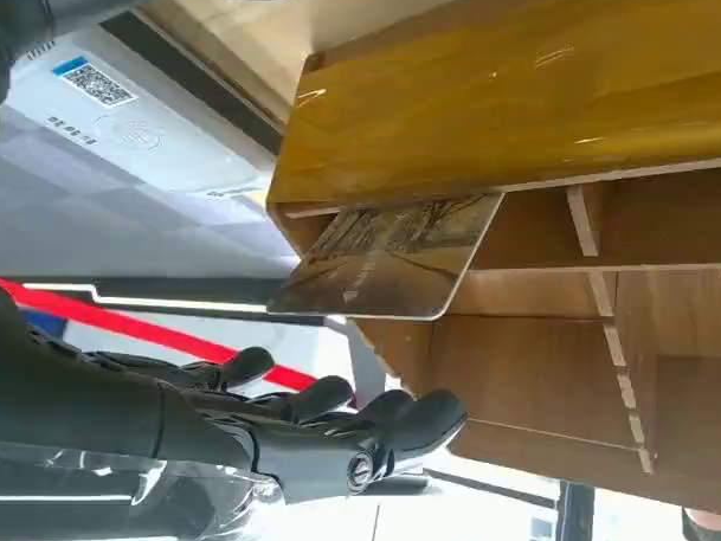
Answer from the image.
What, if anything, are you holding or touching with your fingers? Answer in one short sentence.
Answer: I am not holding or touching anything.
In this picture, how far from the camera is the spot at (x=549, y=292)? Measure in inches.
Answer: Close to 9.0 inches.
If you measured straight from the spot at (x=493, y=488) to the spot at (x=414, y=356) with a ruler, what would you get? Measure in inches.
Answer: Around 135.4 inches.
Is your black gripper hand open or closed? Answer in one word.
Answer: Open
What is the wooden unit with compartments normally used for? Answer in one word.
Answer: Storage
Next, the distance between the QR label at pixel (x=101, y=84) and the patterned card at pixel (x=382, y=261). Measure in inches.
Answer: ~5.4 inches
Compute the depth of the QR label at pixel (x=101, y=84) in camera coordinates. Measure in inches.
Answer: Close to 7.5 inches.
